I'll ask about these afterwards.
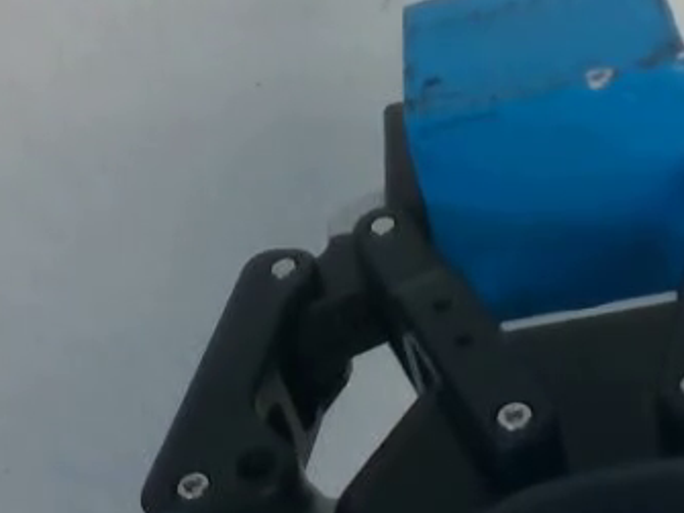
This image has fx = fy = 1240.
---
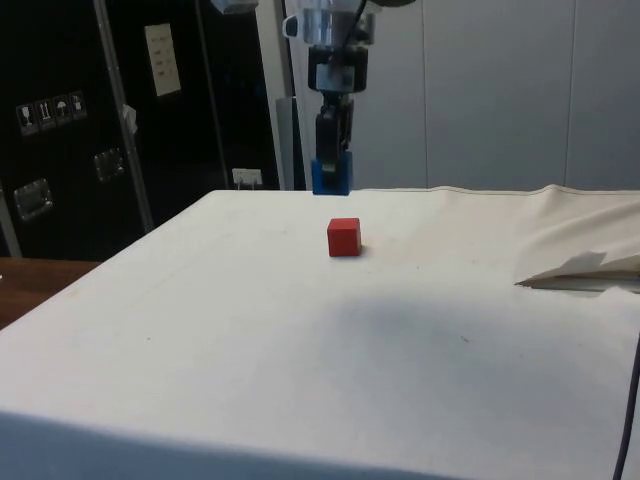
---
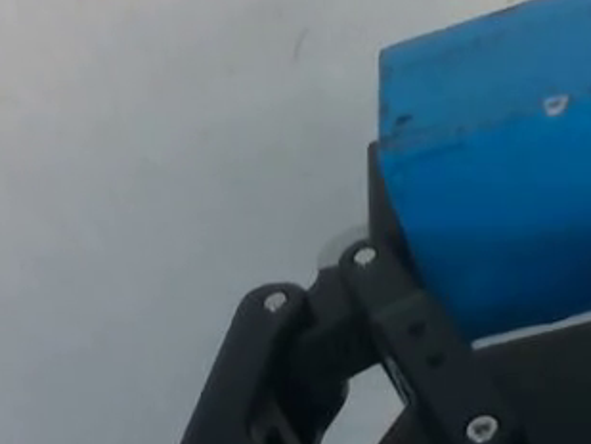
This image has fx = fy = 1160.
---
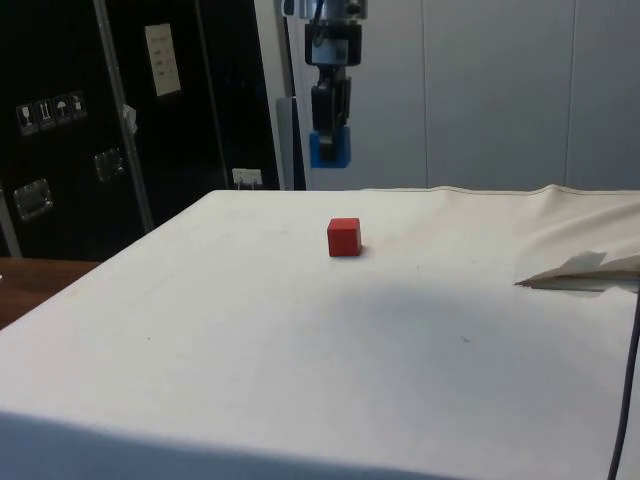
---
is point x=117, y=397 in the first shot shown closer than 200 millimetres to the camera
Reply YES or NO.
NO.
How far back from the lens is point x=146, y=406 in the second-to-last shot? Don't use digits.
Five hundred sixty-three millimetres.
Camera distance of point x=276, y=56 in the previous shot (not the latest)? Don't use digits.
Four hundred fifty-eight millimetres.
